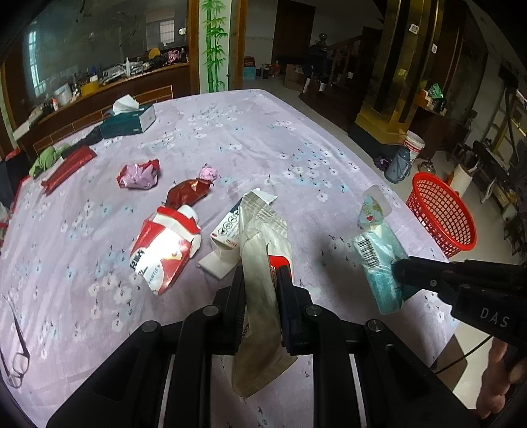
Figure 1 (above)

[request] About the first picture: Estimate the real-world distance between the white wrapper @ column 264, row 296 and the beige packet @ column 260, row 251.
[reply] 2.5 centimetres
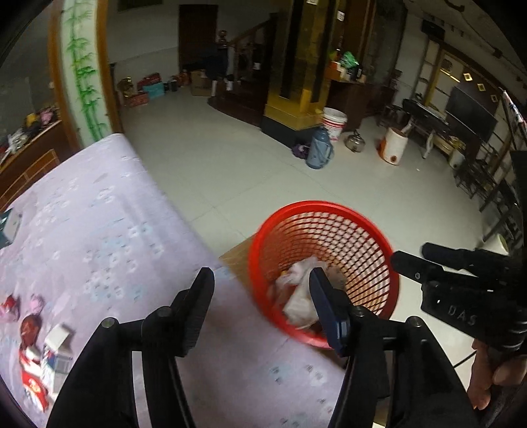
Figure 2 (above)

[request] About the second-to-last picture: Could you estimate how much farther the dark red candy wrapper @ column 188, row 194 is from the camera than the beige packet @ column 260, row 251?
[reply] 14.5 centimetres
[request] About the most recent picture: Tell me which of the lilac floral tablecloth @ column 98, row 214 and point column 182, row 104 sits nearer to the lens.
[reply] The lilac floral tablecloth @ column 98, row 214
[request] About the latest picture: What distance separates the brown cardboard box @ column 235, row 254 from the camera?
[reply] 39.5 centimetres
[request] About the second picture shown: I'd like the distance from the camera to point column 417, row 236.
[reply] 132.1 centimetres
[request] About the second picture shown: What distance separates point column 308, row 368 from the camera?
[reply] 16.9 centimetres
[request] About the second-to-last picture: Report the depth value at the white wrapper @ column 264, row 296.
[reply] 9.7 centimetres
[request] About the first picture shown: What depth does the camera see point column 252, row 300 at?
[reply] 9.7 centimetres
